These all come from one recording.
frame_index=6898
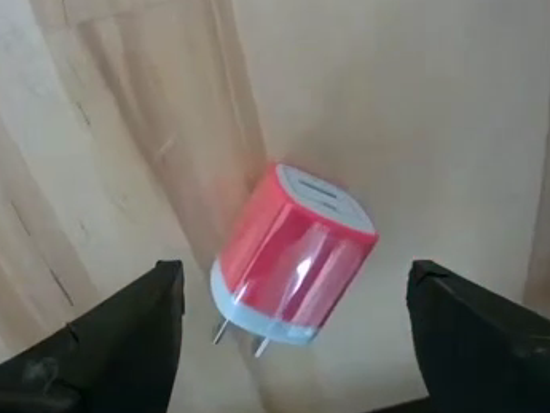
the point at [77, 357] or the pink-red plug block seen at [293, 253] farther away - The pink-red plug block seen at [293, 253].
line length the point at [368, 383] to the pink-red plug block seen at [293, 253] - 3.5in.
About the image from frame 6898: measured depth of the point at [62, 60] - 4.7in.
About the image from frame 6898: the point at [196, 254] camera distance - 5.9in.
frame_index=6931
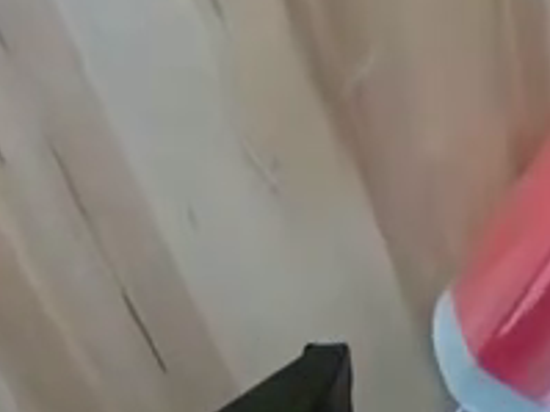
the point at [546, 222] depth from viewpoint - 4.2in.
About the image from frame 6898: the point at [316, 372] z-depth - 7.1in.
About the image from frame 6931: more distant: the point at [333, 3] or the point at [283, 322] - The point at [283, 322].
